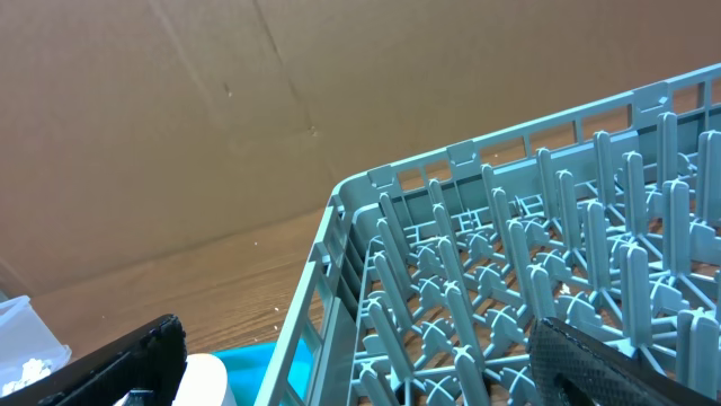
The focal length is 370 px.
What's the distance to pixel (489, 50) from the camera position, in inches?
That's 20.6 inches.
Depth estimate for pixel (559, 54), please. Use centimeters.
It's about 51.8 centimeters away.
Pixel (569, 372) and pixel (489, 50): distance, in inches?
Best guess: 20.9 inches.
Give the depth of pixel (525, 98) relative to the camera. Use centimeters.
Around 54.9 centimeters.
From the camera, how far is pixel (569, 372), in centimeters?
Estimated at 7.9 centimeters.
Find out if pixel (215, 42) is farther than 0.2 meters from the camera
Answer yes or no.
Yes.
